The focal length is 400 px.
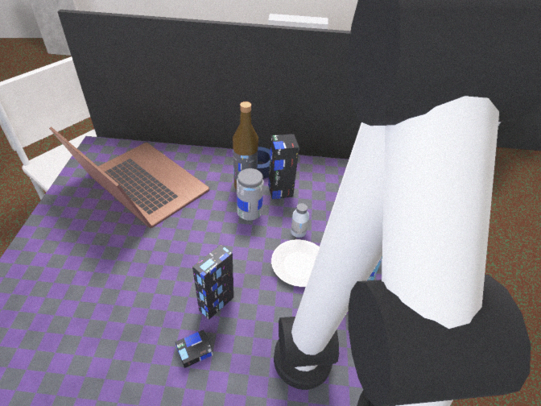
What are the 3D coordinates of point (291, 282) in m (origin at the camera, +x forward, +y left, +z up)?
(1.049, -0.053, -0.207)

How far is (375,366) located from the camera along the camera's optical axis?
0.321 meters

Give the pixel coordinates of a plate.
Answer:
(295, 261)

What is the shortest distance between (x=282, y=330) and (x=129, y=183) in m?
0.748

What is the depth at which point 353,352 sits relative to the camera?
0.378 m

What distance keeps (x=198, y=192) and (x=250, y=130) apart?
27.2 cm

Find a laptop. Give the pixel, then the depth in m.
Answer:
[143, 181], 1.296 m

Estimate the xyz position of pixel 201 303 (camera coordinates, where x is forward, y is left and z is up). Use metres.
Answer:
(0.951, 0.164, -0.238)

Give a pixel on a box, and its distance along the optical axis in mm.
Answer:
[194, 348], 902 mm

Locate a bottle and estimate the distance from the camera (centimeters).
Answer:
(245,143), 116.7 centimeters

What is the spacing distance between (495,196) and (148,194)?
86.76 inches

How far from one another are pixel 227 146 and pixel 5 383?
3.341ft

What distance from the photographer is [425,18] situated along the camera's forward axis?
23.6 centimetres

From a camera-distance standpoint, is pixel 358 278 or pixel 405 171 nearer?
pixel 405 171

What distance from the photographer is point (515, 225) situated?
7.781 ft

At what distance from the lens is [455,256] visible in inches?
11.30

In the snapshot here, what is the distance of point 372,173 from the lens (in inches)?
14.06

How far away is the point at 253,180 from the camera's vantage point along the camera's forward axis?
3.684 feet

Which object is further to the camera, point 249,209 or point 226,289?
point 249,209

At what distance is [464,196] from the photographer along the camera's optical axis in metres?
0.277

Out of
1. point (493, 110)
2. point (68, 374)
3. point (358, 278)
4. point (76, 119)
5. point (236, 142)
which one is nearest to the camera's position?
point (493, 110)
